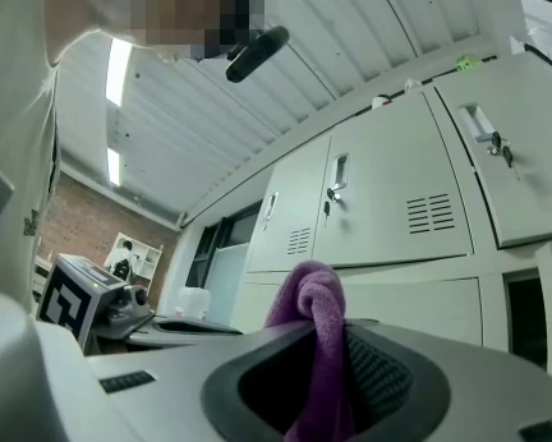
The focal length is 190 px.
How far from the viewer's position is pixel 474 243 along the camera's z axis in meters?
0.16

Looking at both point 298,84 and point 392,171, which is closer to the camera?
point 392,171

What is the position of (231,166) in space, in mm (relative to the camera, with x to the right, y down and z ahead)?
(-610, -726, 2640)

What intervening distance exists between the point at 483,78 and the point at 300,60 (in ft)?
4.64

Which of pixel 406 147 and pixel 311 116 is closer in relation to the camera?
pixel 406 147

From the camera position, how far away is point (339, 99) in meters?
1.40

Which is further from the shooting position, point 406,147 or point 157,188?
point 157,188

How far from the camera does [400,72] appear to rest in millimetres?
950

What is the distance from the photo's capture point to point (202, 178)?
3.05m

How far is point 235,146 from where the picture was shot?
2.27 m

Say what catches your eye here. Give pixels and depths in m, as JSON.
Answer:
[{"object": "purple cloth", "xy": [326, 340], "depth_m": 0.086}, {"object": "closed locker doors", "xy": [392, 206], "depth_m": 0.277}]

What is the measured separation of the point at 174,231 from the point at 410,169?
502.0 centimetres

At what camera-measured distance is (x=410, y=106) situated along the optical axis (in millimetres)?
339

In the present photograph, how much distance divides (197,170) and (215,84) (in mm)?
1486

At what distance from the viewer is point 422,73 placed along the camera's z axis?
823 millimetres

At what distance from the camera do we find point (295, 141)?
169.4 centimetres

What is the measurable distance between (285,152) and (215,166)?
52.25 inches

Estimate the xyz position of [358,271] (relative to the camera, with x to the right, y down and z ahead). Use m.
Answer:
(0.129, 0.082, 0.284)
